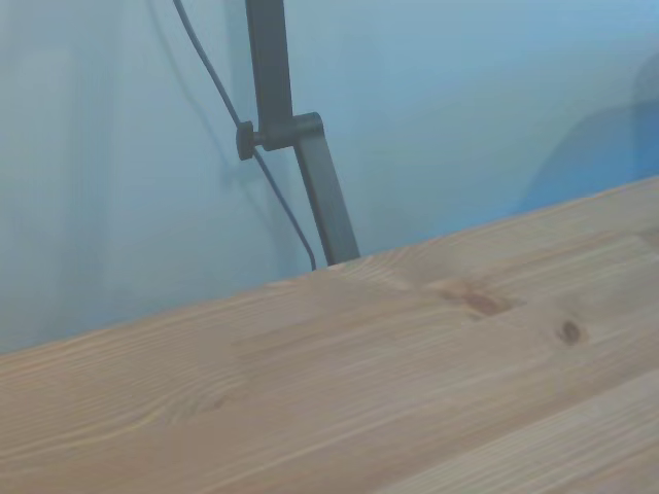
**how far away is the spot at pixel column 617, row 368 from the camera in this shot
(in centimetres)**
42.7 cm.

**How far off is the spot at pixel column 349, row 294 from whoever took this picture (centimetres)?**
45.5 cm.

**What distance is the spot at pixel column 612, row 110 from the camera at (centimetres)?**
Approximately 101.6 cm.

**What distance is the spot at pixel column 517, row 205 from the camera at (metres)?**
1.061 m, roughly.

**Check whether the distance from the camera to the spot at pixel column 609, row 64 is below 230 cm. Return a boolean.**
True

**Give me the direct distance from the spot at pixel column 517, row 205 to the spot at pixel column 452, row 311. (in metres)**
I get 0.662 m.

